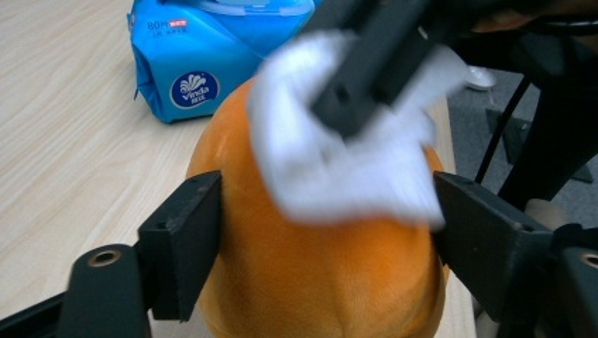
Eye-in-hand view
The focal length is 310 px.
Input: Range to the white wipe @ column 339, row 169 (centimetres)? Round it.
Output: Roughly 7 cm.
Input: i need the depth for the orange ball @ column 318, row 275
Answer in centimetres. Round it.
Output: 7 cm from the camera.
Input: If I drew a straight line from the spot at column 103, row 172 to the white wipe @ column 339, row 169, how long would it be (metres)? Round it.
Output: Looks like 0.21 m.
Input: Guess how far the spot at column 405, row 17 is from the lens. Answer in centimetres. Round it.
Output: Roughly 7 cm.
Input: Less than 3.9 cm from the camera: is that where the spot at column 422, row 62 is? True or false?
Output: false
